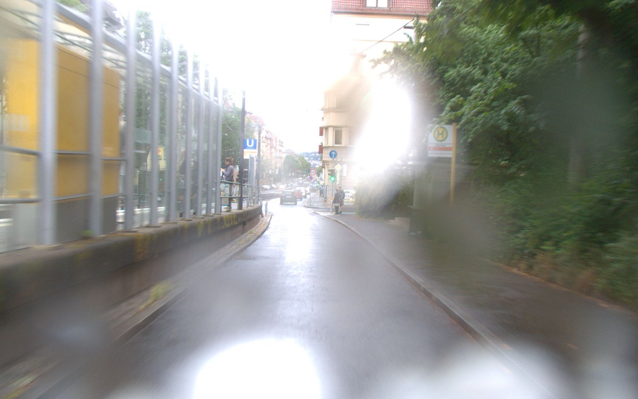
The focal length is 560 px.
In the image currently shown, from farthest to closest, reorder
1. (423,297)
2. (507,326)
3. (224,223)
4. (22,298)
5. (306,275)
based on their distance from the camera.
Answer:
(224,223) → (306,275) → (423,297) → (507,326) → (22,298)

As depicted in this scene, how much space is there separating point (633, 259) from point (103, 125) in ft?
23.3

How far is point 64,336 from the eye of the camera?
542cm

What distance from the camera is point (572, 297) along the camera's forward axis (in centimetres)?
805

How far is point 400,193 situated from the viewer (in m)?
32.3

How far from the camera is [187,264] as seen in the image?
10854 mm

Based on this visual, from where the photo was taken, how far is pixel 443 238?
1716 cm

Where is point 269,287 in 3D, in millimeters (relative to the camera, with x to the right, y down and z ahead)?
(-818, 1376, 9117)

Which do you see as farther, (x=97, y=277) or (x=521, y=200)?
(x=521, y=200)

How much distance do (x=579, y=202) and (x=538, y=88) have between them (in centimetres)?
703

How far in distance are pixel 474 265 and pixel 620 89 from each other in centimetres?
435

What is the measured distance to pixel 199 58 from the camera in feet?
40.4

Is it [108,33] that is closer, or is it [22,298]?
[22,298]

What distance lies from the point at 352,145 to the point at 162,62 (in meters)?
41.9

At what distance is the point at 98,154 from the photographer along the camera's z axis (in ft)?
21.5

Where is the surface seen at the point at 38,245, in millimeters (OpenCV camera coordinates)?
(-2658, 414, 5293)

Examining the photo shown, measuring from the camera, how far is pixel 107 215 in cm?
711

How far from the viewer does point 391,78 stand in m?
18.3

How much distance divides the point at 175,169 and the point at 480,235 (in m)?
7.78

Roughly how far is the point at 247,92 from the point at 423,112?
6.39m

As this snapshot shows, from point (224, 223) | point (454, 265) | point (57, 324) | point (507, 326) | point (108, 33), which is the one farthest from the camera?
point (224, 223)

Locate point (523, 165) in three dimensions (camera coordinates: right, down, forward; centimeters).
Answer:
(652, -105, 1764)

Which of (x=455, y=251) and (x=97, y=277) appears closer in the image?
(x=97, y=277)
